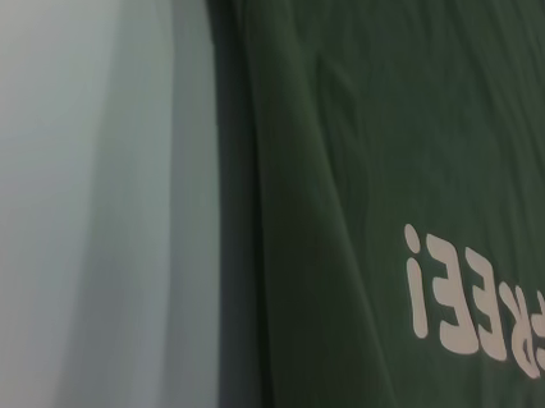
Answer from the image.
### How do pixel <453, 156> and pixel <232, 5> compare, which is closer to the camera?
Pixel <232, 5>.

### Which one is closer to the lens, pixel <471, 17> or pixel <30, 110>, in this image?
Pixel <30, 110>.

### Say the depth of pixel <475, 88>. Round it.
48 centimetres.

